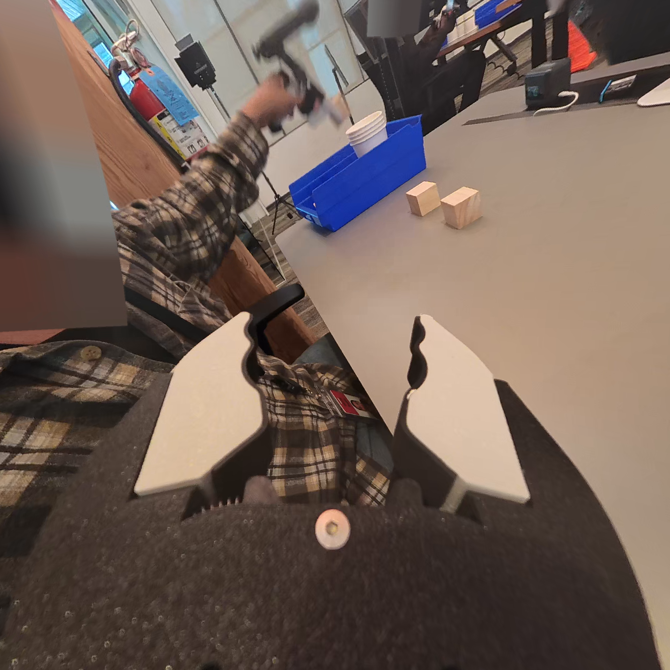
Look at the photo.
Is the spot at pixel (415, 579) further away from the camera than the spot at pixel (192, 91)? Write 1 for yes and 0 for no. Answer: 0
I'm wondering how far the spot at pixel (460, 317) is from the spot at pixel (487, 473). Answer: 268 mm
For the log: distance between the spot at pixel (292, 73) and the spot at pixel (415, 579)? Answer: 711 mm
